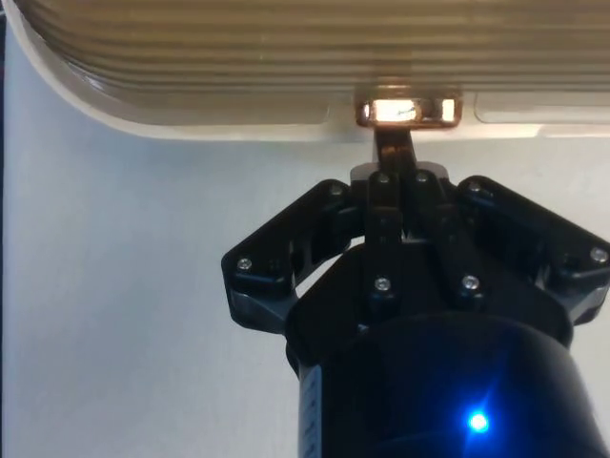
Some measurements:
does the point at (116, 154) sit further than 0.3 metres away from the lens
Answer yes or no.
Yes
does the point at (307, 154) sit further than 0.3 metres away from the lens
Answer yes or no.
Yes
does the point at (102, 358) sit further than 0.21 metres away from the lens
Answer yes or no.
Yes
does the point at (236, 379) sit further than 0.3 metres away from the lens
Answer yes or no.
Yes
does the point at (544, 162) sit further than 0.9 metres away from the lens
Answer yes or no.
No
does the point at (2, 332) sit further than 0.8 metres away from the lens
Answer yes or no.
No
